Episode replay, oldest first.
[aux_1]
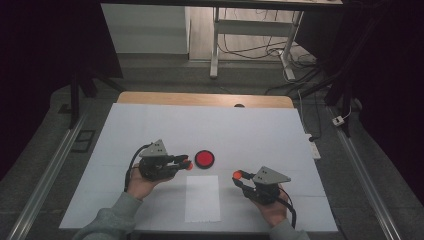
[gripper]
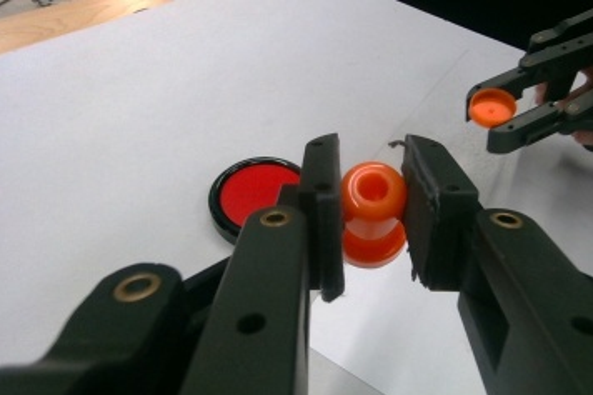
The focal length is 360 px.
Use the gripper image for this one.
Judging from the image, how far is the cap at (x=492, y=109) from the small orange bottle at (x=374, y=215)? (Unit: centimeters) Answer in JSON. {"value_cm": 15.4}
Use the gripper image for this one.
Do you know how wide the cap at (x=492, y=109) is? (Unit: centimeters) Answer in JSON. {"value_cm": 2.7}
